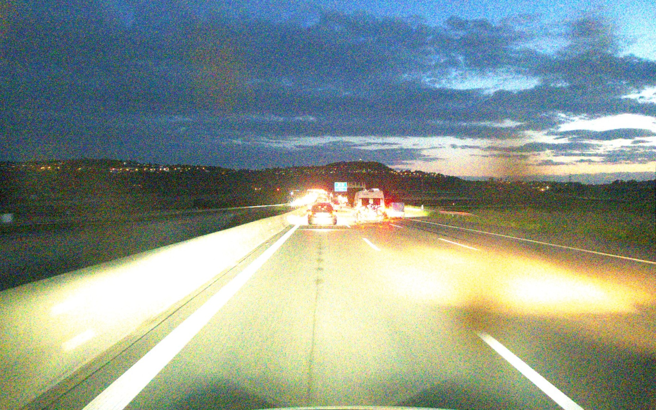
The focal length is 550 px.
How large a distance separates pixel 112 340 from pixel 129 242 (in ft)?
36.8

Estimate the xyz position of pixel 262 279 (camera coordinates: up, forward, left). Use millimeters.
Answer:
(-1478, 10911, 1398)

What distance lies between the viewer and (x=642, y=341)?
627 cm

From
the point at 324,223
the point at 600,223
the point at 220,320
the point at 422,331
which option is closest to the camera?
the point at 422,331

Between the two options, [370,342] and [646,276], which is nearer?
[370,342]

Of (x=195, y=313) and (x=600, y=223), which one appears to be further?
(x=600, y=223)

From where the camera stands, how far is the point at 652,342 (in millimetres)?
6238

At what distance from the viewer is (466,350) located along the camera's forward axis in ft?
19.5

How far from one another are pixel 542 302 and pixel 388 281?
10.4 ft

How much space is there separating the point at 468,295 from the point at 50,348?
6.64 meters

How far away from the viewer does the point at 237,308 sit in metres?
7.98

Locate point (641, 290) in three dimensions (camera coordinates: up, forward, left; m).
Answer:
(-1.55, 10.10, -5.64)

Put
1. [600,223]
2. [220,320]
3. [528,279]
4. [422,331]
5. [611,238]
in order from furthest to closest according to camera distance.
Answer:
[600,223]
[611,238]
[528,279]
[220,320]
[422,331]

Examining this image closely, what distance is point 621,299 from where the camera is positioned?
9.12 m

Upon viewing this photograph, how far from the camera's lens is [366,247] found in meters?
19.5

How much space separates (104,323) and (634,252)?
1745 cm

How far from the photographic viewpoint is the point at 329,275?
1174 cm

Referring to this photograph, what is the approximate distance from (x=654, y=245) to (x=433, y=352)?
63.3 ft

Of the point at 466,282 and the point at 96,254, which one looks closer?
the point at 466,282

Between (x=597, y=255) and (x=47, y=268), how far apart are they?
594 inches

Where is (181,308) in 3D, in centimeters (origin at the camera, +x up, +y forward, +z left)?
(-148, 800, 221)

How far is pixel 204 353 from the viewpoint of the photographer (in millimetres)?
5543

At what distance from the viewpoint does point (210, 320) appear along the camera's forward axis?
716 centimetres
